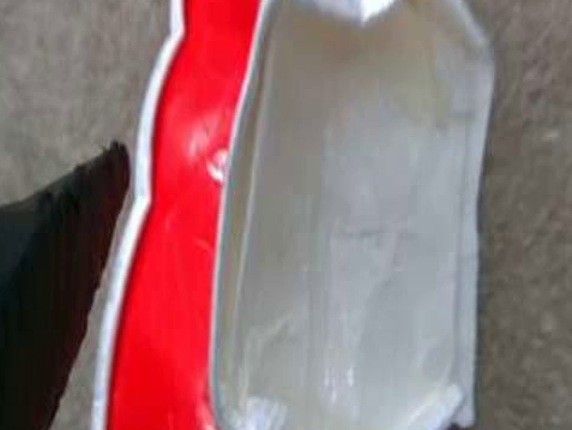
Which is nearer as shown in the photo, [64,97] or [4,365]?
[4,365]

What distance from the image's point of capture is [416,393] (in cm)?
14.3

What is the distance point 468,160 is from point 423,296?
0.031m

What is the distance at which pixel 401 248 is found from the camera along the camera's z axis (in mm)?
147

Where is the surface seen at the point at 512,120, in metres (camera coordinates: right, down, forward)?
(0.063, -0.020, 0.157)

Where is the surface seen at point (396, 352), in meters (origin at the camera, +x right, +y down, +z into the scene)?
(0.027, 0.025, 0.144)

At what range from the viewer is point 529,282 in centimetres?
15.0

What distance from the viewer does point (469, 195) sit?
0.509 feet

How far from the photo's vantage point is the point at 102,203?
0.382 feet

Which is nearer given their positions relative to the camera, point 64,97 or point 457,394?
point 457,394

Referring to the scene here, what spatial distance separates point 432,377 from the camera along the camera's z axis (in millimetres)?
145

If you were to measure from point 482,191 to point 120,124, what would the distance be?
13.1cm

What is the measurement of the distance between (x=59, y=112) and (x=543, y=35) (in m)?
0.177

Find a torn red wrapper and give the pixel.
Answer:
(311,214)

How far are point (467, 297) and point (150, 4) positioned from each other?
14.0 cm

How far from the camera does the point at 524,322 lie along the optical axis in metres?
0.150

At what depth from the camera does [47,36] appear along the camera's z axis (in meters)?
0.240
